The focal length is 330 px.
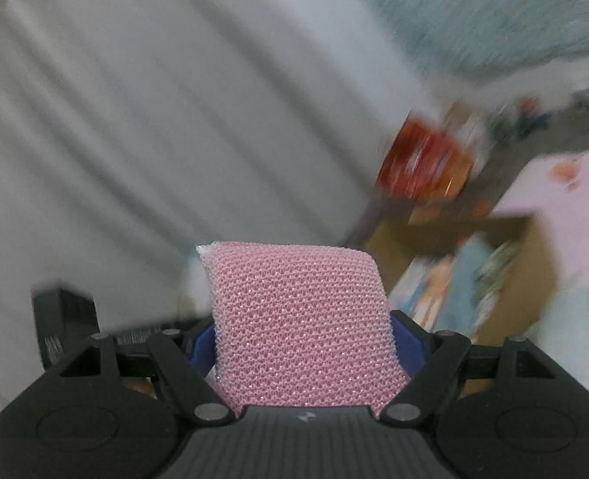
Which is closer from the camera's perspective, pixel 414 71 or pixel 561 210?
pixel 561 210

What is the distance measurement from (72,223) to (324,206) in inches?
48.39

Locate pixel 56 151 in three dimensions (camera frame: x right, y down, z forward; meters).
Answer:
(-1.061, -0.385, 1.109)

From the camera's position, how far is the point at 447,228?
0.414 m

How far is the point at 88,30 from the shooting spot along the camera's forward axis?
3.457 ft

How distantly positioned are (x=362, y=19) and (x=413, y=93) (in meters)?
0.529

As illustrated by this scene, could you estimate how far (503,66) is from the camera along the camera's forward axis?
4.140 feet

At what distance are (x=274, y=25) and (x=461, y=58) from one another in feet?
3.321

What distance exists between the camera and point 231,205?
56.50 inches

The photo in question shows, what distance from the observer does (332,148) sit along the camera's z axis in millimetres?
1678

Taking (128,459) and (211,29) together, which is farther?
(211,29)

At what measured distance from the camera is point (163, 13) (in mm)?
1221

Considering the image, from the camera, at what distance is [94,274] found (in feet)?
4.190

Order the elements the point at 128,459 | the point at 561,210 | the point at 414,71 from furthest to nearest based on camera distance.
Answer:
1. the point at 414,71
2. the point at 561,210
3. the point at 128,459

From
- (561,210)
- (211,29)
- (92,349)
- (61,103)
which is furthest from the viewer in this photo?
(211,29)

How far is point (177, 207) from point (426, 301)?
1.172 metres

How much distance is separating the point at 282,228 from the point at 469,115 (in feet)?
4.109

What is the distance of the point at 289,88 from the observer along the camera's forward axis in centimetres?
155.4

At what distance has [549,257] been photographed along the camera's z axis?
308 mm

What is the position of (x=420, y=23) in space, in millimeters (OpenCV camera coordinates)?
(674, -1180, 1382)

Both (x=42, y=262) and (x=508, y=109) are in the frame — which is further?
(x=508, y=109)

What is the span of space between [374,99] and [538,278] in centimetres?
139.4

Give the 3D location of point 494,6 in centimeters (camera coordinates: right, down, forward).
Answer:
(96.9, -114.9, 104.2)
